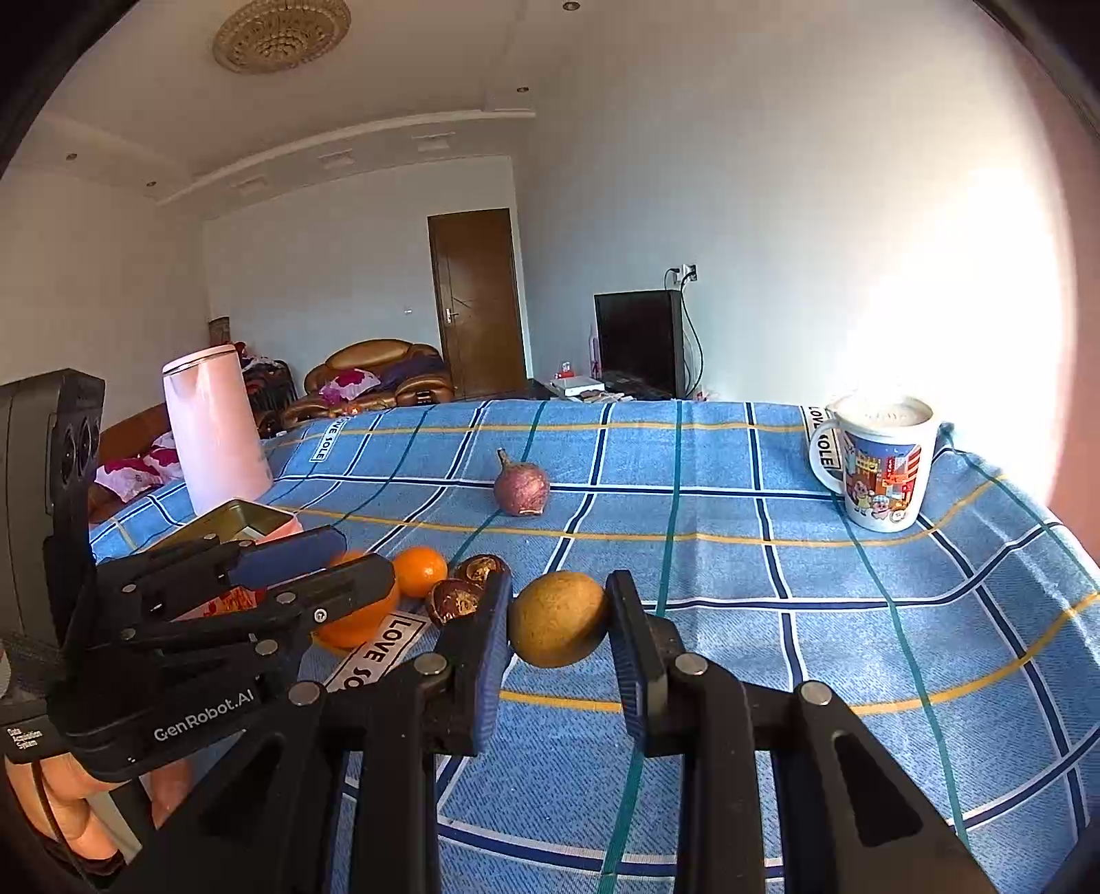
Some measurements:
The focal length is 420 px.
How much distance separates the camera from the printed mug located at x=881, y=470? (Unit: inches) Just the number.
9.9
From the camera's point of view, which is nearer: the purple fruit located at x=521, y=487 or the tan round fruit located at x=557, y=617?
tan round fruit
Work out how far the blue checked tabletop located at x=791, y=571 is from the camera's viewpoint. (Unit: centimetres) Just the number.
25.1
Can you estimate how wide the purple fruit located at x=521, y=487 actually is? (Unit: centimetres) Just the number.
4.9
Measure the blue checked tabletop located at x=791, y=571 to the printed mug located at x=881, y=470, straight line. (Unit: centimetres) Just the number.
11.1
